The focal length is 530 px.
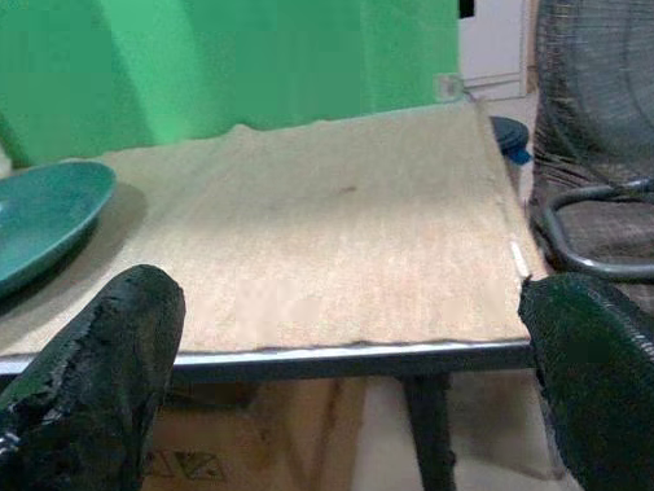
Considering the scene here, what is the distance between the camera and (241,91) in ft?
1.70

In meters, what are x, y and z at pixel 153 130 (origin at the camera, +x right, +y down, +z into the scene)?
(-0.186, -0.123, 0.559)

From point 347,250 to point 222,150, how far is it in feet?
0.79

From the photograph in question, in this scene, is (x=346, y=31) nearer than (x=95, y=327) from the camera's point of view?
No

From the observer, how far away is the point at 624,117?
0.68 m

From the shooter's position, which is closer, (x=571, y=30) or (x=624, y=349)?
(x=624, y=349)

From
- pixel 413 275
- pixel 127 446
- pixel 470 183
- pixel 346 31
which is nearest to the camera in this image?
pixel 127 446

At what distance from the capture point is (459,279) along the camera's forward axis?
276 millimetres

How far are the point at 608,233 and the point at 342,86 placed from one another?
1.362ft

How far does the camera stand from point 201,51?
504 mm

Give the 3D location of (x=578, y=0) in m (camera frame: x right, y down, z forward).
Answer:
(0.291, -0.284, 0.612)

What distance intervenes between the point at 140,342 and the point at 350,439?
84.8cm

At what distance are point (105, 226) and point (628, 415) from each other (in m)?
0.41

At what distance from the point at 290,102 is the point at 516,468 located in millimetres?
696

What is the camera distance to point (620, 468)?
7.1 centimetres

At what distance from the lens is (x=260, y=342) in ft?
0.86

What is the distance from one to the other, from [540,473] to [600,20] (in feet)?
2.19

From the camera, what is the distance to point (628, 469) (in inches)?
2.70

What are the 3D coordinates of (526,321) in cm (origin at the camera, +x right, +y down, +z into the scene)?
(3.7, 1.4, 9.8)

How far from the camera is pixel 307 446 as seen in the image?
0.68 metres

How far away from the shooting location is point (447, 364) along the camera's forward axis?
9.49 inches

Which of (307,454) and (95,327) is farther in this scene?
(307,454)

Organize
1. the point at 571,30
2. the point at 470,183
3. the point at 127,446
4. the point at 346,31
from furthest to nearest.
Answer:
the point at 571,30 → the point at 346,31 → the point at 470,183 → the point at 127,446
